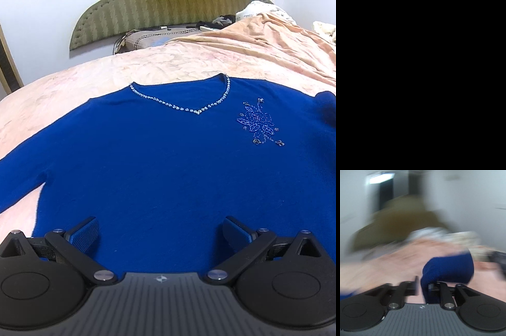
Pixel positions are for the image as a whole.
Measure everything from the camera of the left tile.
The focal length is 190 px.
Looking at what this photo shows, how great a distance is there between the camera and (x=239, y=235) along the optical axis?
0.105 metres

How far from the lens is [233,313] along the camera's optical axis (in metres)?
0.040

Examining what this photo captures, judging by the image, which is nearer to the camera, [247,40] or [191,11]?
[247,40]

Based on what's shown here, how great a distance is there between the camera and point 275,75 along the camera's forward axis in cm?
35.3

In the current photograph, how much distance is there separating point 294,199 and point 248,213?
0.055 metres

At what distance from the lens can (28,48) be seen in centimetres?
90.7

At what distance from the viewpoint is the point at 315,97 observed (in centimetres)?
27.0

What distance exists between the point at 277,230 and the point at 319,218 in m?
0.053

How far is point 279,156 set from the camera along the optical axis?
7.73 inches

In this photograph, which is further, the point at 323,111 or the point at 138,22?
the point at 138,22

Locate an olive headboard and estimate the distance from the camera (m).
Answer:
[152,18], 1.109 m

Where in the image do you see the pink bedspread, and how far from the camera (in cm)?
(168, 61), 45.0 cm

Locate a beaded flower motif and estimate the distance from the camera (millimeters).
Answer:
[258, 124], 237 millimeters

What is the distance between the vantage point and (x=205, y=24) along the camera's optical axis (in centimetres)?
94.8

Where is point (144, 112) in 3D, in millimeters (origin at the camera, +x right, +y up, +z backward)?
(-34, 82, -274)

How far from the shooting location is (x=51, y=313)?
0.035 meters

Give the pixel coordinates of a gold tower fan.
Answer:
(0,54)

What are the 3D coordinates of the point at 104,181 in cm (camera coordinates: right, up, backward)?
(-6.7, -1.4, -19.6)

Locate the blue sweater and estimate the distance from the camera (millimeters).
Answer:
[163,160], 208 millimeters

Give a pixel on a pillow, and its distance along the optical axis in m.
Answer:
(143, 40), 0.866 m

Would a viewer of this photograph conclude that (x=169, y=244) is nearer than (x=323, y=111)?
Yes

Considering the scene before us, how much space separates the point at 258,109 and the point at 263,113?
0.013 meters

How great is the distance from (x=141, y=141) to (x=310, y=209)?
0.205 metres
